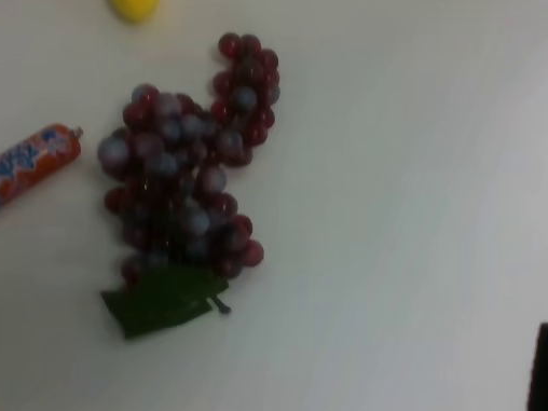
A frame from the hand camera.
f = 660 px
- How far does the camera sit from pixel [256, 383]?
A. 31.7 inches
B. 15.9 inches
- B
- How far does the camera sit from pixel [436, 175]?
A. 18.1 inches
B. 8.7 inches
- A
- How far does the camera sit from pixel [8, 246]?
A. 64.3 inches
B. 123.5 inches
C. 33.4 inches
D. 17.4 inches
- D
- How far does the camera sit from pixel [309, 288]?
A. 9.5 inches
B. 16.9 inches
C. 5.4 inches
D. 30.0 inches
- B
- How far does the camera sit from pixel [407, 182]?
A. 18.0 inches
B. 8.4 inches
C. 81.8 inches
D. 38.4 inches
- A
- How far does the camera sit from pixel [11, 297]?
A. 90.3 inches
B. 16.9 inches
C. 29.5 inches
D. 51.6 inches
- B
